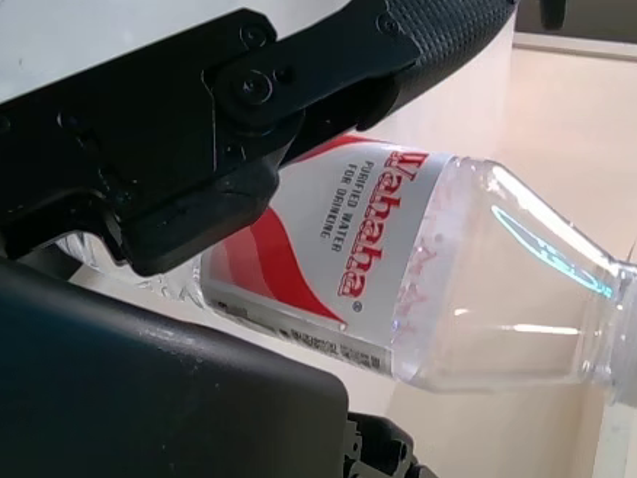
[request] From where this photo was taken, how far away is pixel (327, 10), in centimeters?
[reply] ~29.9 centimeters
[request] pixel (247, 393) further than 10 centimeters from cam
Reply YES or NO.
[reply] NO
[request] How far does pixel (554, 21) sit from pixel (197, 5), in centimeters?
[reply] ~35.0 centimeters
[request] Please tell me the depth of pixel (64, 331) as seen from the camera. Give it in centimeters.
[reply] ~5.6 centimeters
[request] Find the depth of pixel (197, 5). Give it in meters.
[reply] ~0.205 meters
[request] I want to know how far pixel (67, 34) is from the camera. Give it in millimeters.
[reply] ~159 millimeters
